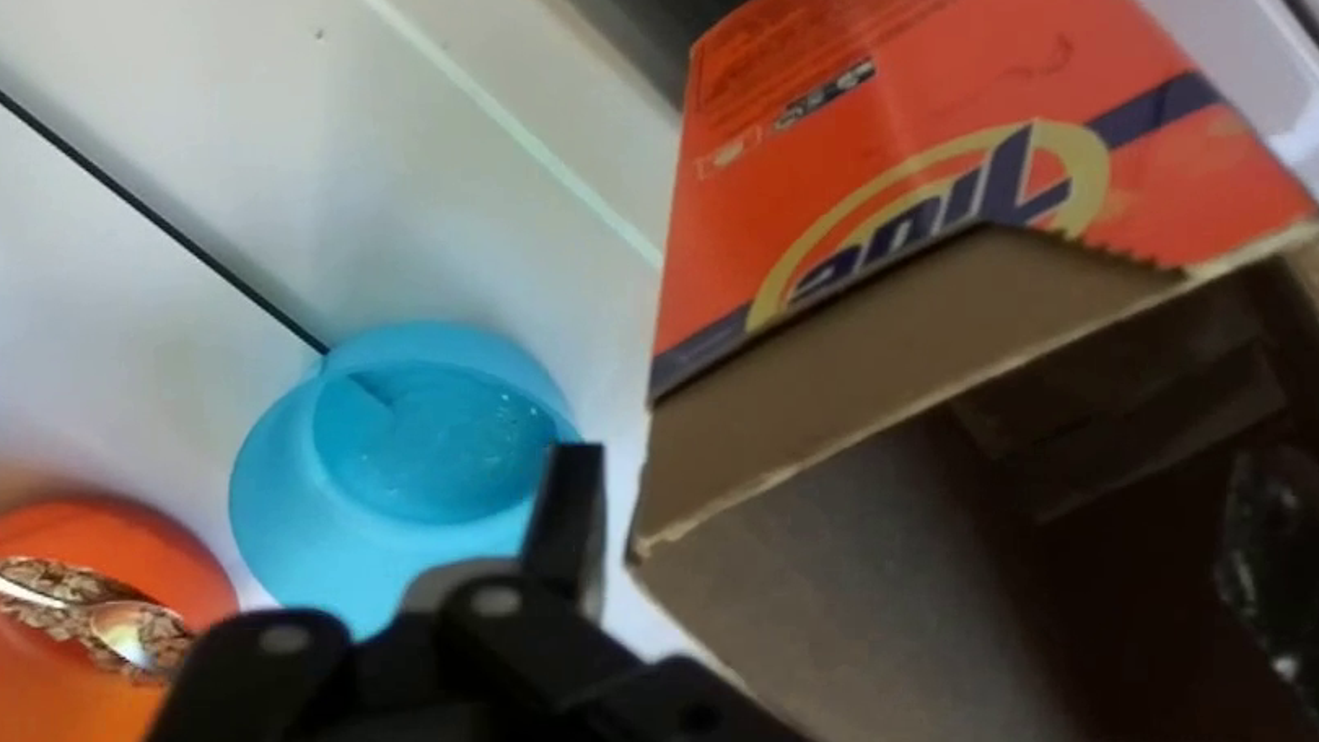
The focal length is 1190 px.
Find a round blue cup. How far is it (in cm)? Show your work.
Position in the image: (386, 475)
Endpoints: (242, 554), (549, 378)
Span in the image = √((549 − 242)² + (554 − 378)²) = 354 px
Physical span ≈ 11.7 cm
Depth = focal length × physical span / span in the image = 1190 × 11.7 / 354 = 39.3 cm
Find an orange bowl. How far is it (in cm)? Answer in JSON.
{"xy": [2, 692], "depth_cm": 45.0}
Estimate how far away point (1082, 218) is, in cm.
16.6
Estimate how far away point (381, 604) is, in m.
0.419
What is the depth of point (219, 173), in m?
0.377
